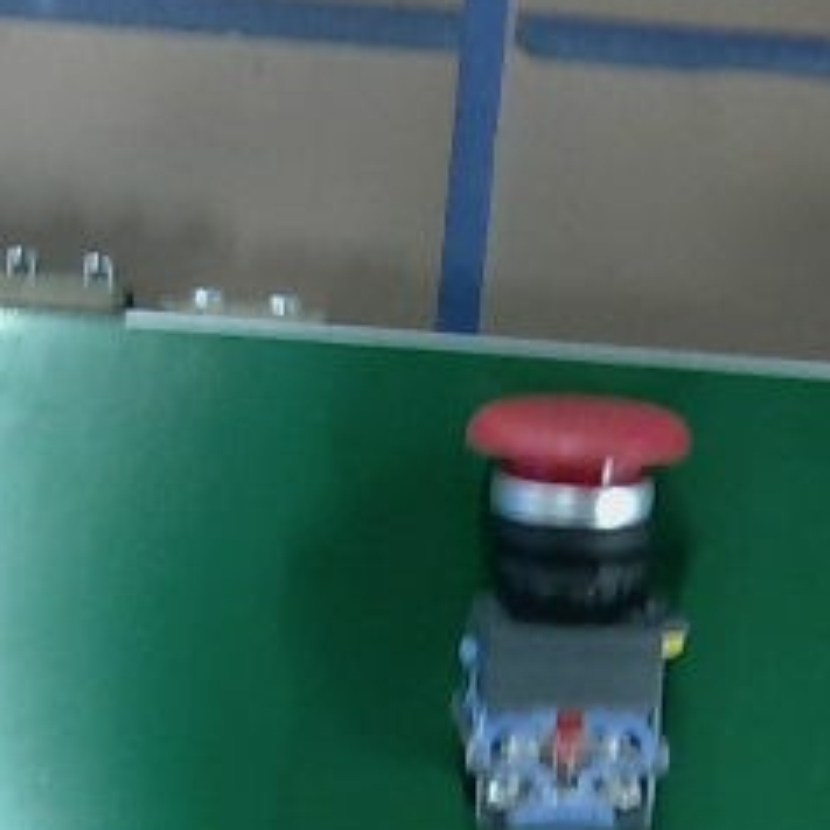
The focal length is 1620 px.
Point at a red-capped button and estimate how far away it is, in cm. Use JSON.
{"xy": [544, 439], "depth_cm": 29.9}
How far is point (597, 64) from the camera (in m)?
0.36
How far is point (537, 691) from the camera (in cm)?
30.4
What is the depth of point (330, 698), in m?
0.33
